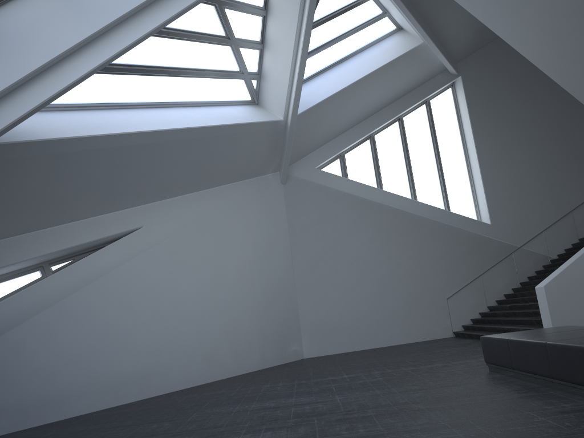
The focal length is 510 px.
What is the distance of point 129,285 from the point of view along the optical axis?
416 inches

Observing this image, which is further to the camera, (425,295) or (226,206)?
(425,295)

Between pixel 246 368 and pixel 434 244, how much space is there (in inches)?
320

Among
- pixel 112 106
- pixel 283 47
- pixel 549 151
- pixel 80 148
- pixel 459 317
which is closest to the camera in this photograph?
pixel 80 148

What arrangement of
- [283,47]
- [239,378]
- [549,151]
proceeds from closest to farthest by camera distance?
[239,378]
[283,47]
[549,151]

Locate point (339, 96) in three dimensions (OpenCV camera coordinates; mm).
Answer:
(1509, -3895, 16027)

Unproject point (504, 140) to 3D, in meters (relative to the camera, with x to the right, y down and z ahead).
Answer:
(8.11, -2.99, 19.31)

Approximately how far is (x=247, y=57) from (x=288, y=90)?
144cm

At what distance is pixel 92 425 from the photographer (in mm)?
7749

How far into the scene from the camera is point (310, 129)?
16.2 m

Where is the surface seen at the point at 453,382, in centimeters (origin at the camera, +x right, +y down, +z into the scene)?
(243, 246, 763)

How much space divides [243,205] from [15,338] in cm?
731

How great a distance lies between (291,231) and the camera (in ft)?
53.6

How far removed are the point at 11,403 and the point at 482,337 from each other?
304 inches

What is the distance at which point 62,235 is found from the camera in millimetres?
9792

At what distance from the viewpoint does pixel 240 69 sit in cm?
1362

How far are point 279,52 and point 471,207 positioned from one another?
9.78 m

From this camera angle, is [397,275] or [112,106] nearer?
[112,106]

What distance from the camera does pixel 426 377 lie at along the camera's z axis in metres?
8.42

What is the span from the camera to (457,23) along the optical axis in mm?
17675

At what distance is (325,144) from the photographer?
17338mm

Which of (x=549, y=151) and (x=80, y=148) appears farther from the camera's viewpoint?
(x=549, y=151)

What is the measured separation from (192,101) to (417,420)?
383 inches
